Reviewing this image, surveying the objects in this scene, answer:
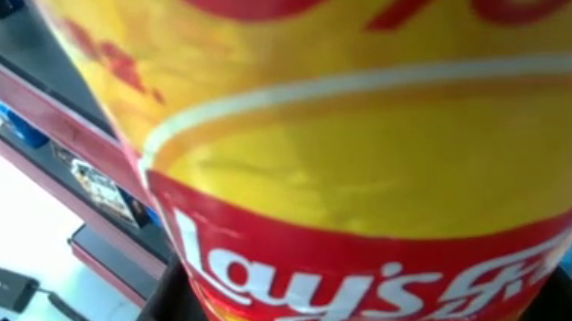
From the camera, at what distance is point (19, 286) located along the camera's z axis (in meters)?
1.446

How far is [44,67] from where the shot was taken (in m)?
0.487

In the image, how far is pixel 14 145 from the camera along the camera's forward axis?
3.365 ft

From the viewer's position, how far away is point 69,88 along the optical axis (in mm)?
464

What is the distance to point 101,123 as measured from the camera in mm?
426

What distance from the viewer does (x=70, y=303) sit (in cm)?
140.0

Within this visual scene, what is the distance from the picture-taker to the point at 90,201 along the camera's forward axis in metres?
0.904

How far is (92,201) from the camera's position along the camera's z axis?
0.904m

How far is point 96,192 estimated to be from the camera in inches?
33.51
